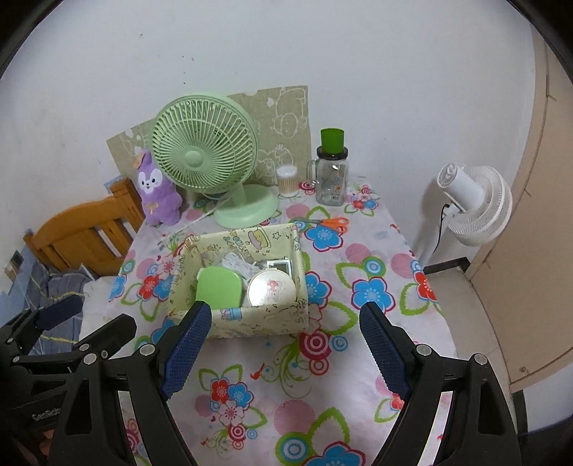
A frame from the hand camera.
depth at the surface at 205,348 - 32 cm
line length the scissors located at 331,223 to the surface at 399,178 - 38 cm
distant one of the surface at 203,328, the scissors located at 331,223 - The scissors located at 331,223
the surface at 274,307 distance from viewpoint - 26 cm
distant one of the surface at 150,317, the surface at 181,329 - The surface at 150,317
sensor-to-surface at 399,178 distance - 66 cm
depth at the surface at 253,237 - 38 cm
